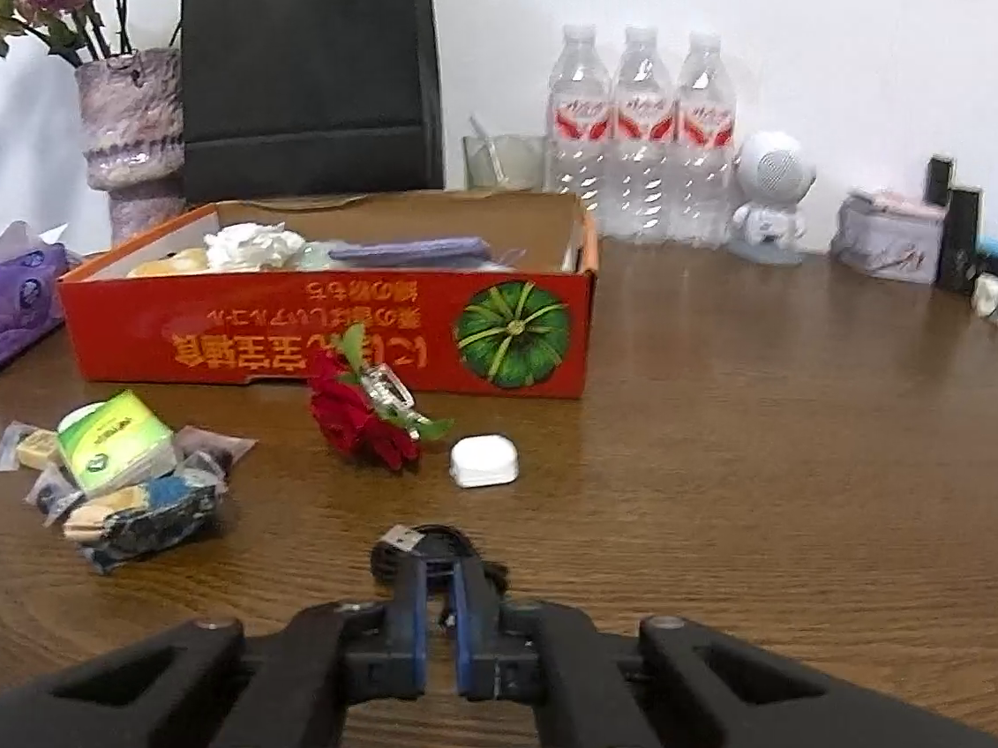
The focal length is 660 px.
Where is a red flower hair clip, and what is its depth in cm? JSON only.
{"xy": [363, 409], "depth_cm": 27.5}
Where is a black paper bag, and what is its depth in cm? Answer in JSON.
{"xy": [310, 75], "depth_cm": 55.7}
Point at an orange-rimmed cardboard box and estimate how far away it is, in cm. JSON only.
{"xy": [446, 330], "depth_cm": 33.9}
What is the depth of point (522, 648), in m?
0.093
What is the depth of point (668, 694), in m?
0.075
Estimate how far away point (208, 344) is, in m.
0.369
